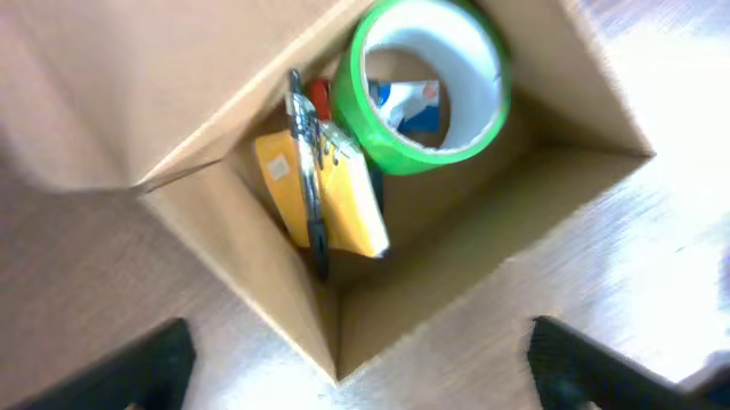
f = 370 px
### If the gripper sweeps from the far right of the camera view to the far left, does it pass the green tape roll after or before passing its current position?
before

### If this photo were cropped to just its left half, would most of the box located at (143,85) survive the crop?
yes

